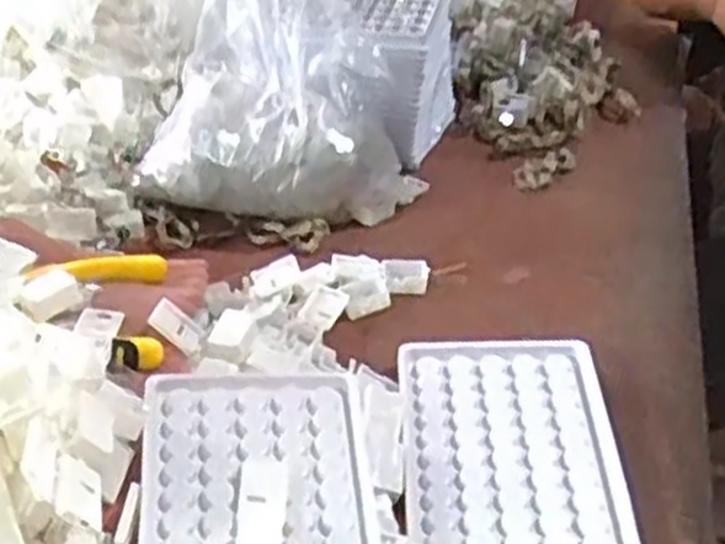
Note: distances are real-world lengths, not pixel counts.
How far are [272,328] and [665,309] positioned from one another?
0.709ft

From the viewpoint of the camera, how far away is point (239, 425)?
420 mm

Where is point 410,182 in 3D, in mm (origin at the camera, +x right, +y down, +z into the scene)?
(31, -58, 628)

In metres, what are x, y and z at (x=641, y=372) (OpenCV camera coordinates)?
(0.143, 0.051, 0.514)

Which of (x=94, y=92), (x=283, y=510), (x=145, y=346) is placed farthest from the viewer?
(x=94, y=92)

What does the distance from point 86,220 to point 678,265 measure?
349 mm

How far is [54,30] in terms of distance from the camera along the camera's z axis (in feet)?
2.292

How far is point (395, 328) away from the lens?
1.732ft

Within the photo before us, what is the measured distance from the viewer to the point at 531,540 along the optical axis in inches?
16.38

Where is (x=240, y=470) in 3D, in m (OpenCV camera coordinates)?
(-0.051, 0.082, 0.403)

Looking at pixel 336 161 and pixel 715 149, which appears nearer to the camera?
pixel 336 161

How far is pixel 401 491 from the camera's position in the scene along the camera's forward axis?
43.0cm

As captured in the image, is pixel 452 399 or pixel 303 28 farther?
pixel 303 28

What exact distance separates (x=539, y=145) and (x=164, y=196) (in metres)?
0.263

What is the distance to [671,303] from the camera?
0.551 meters

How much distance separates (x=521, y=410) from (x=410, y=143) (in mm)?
234

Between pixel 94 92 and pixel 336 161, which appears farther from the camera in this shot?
pixel 94 92

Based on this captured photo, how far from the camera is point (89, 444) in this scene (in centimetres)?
36.2

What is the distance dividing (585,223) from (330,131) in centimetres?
17.2

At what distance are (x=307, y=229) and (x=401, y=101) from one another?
10.5 centimetres

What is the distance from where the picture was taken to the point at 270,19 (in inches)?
22.52

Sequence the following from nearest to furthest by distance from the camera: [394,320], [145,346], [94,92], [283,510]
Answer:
1. [283,510]
2. [145,346]
3. [394,320]
4. [94,92]

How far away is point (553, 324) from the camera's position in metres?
0.542
